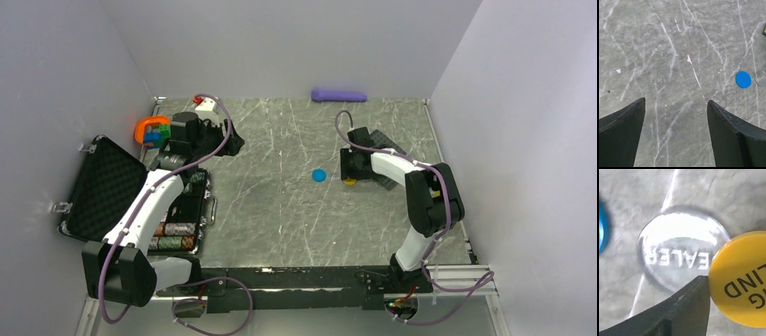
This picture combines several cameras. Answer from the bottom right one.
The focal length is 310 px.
Relative to the camera, point x=764, y=215 sits at a depth of 14.6cm.
Relative to the camera, point x=605, y=217 sits at a depth of 17.3cm.
Relative to the camera, point x=625, y=306 sits at a depth of 19.7cm.
